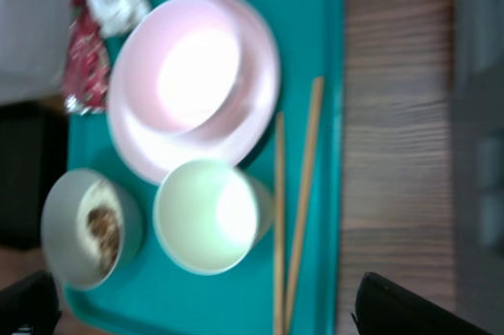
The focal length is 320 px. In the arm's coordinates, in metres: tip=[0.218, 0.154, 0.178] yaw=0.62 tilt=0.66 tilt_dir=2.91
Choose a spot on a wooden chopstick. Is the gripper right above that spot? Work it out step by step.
Wooden chopstick: at (317, 85)
Spot straight below the gripper: (308, 226)
Offset right in the image: about 0.009 m
Offset up in the image: about 0.114 m
Image right, in the arm's axes = (cos(yaw), sin(yaw)) = (cos(0.62), sin(0.62)) = (0.814, 0.581)
Image up, in the arm's axes = (-sin(yaw), cos(yaw)) = (-0.581, 0.814)
Move = offset right * image right + offset up * image up = 0.009 * (0.814, 0.581) + 0.114 * (-0.581, 0.814) = (-0.059, 0.098) m
Goal = tip + move = (0.218, 0.154) + (-0.059, 0.098) = (0.159, 0.252) m
Length of the move = sqrt((-0.059)^2 + 0.098^2) = 0.114 m
Lined up (within 0.02 m)? 0.114 >= 0.02, so no
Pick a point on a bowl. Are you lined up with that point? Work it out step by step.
Bowl: at (84, 193)
Spot straight below the gripper: (308, 226)
Offset right in the image: about -0.249 m
Offset up in the image: about 0.024 m
Image right, in the arm's axes = (cos(yaw), sin(yaw)) = (cos(0.62), sin(0.62)) = (0.814, 0.581)
Image up, in the arm's axes = (-sin(yaw), cos(yaw)) = (-0.581, 0.814)
Move = offset right * image right + offset up * image up = -0.249 * (0.814, 0.581) + 0.024 * (-0.581, 0.814) = (-0.217, -0.125) m
Goal = tip + move = (0.218, 0.154) + (-0.217, -0.125) = (0.001, 0.029) m
Length of the move = sqrt((-0.217)^2 + (-0.125)^2) = 0.250 m
Lined up (within 0.02 m)? 0.250 >= 0.02, so no
